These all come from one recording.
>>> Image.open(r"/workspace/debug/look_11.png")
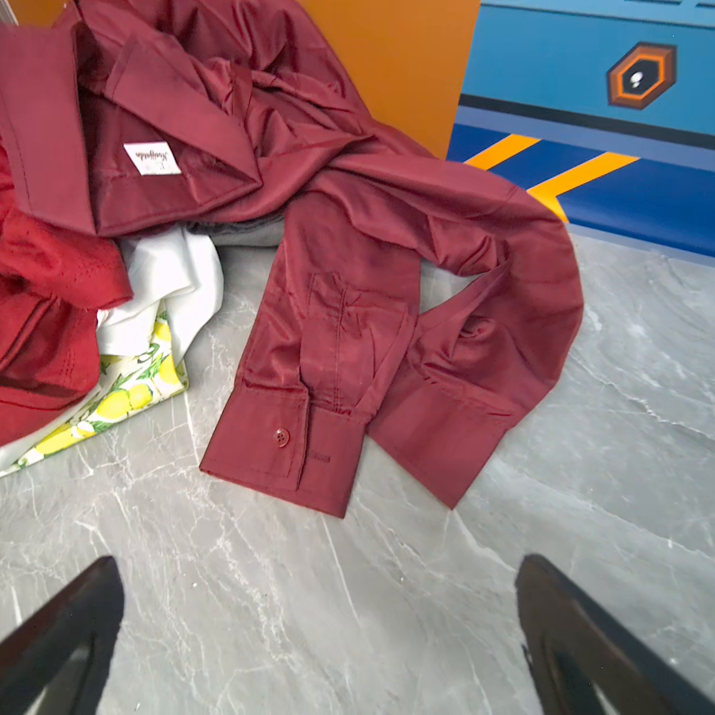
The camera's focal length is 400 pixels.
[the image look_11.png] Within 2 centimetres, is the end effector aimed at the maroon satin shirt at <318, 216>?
No.
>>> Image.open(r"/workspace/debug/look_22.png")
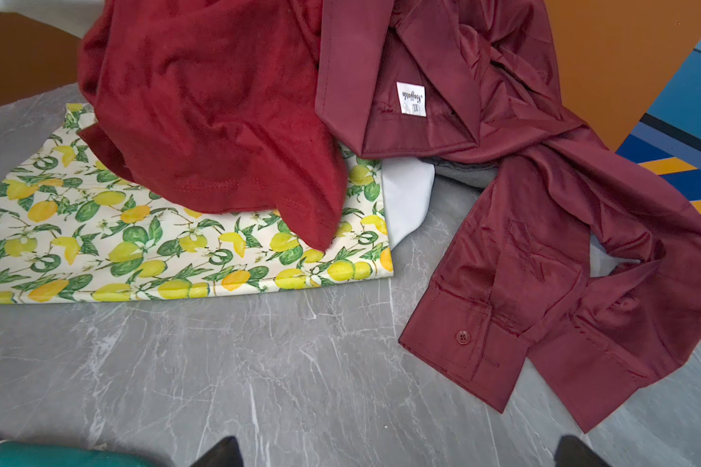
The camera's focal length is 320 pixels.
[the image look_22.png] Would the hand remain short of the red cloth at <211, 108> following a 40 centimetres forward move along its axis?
No.
